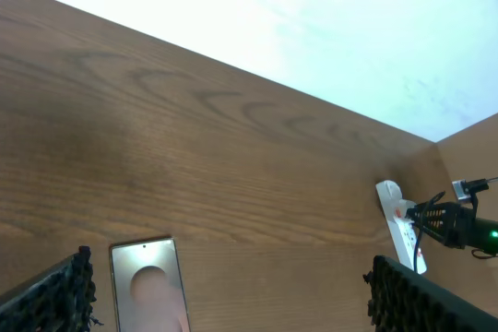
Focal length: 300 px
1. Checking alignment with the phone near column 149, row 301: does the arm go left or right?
Left.
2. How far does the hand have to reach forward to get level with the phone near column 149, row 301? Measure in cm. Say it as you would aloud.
Seventeen centimetres.
